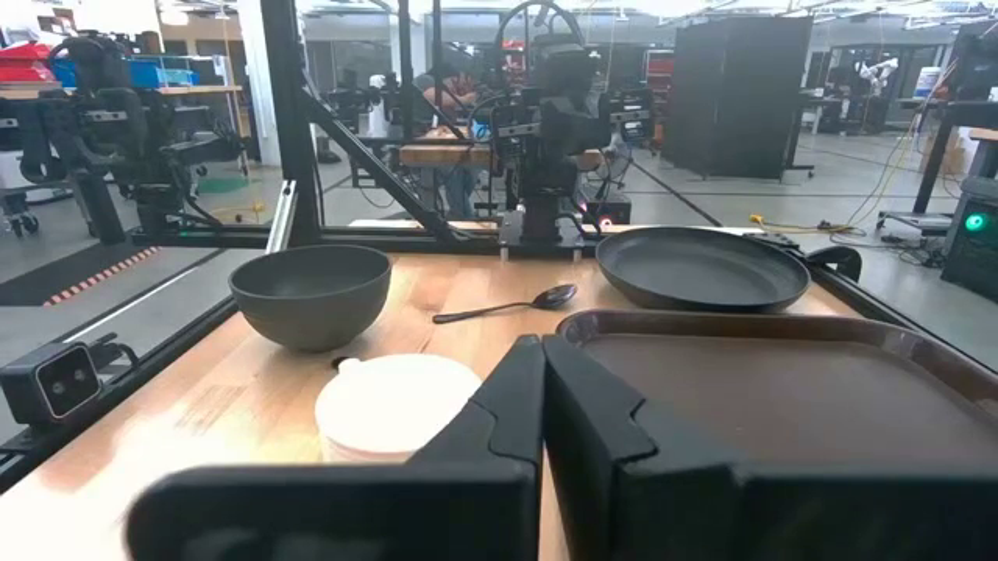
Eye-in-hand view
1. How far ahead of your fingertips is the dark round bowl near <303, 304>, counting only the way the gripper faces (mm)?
290 mm
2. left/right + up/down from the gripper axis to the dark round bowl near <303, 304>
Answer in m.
left by 0.174 m, then down by 0.112 m
